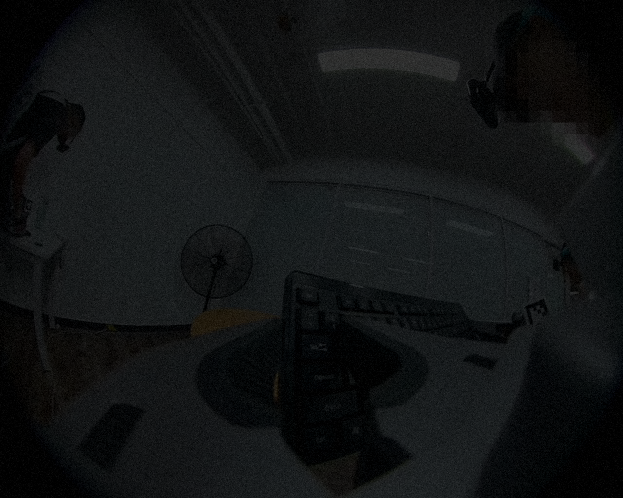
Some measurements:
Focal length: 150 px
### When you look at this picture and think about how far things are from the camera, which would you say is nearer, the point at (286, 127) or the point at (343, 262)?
The point at (343, 262)

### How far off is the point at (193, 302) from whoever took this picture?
105.3 centimetres

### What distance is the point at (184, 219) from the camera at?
95.9 centimetres

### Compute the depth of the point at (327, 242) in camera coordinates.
117.5 centimetres

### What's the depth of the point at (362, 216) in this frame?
117.4 centimetres

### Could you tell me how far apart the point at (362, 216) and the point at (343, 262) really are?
42.2 centimetres

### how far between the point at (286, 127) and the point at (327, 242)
183.5 centimetres

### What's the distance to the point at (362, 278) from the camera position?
103.0 centimetres

